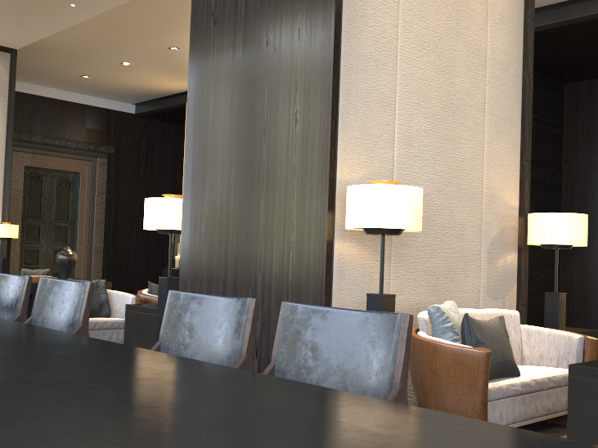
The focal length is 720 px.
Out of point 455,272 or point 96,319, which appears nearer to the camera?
point 455,272

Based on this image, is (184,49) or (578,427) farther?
(184,49)

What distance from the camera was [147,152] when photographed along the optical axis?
17.0 meters

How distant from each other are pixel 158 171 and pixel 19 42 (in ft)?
20.3

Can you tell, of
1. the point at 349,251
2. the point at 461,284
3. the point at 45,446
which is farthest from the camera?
the point at 461,284

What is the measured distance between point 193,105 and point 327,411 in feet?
11.9

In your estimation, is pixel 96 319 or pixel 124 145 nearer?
pixel 96 319

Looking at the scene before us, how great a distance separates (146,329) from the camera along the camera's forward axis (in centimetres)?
575

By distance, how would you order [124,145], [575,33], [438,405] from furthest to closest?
[124,145]
[575,33]
[438,405]

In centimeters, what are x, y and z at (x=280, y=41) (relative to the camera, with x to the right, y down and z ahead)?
(-11, -102, 405)

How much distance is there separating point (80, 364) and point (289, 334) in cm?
68

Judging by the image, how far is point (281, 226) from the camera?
3.95 meters

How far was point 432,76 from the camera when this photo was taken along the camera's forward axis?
443 centimetres

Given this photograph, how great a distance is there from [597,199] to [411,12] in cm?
886

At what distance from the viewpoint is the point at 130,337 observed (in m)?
5.91

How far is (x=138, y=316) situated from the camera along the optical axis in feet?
19.2

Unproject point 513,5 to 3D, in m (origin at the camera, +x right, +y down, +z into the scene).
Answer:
(1.49, -1.53, 5.12)

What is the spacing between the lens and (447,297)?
4.53m

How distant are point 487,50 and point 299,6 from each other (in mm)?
1565

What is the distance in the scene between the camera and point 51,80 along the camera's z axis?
14580mm

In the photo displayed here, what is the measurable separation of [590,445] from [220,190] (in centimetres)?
346

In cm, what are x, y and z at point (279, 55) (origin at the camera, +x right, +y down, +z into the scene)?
(-11, -94, 405)

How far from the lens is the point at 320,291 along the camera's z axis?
12.2ft
